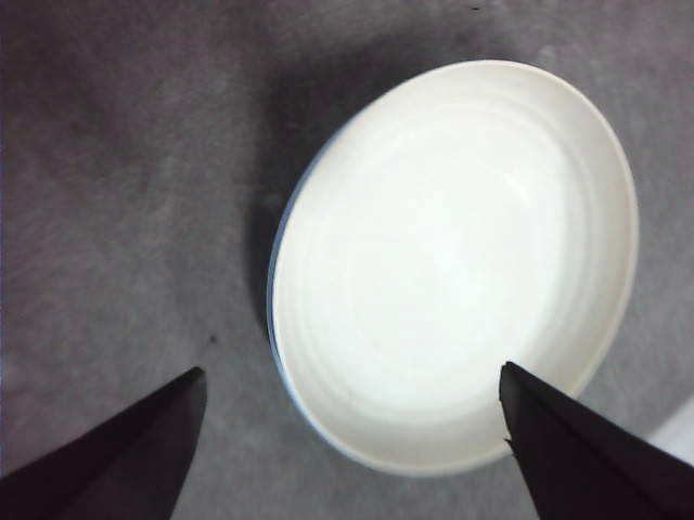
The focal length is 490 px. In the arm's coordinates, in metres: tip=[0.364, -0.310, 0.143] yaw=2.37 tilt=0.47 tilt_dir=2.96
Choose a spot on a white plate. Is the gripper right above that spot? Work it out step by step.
White plate: pixel (455, 260)
Spot straight below the gripper: (274, 313)
Offset right in the picture ≈ 0.102 m
Offset up in the picture ≈ 0.016 m
Picture right, in the arm's axes = (cos(yaw), sin(yaw)) = (cos(2.37), sin(2.37)) = (-0.717, 0.697)
Picture up, in the arm's axes = (-sin(yaw), cos(yaw)) = (-0.697, -0.717)
Move = offset right * picture right + offset up * picture up = 0.102 * (-0.717, 0.697) + 0.016 * (-0.697, -0.717) = (-0.084, 0.060) m
Goal = tip + move = (0.364, -0.310) + (-0.084, 0.060) = (0.280, -0.250) m
Distance to move = sqrt((-0.084)^2 + 0.060^2) = 0.103 m
Lined up (within 0.02 m)? 0.103 >= 0.02, so no
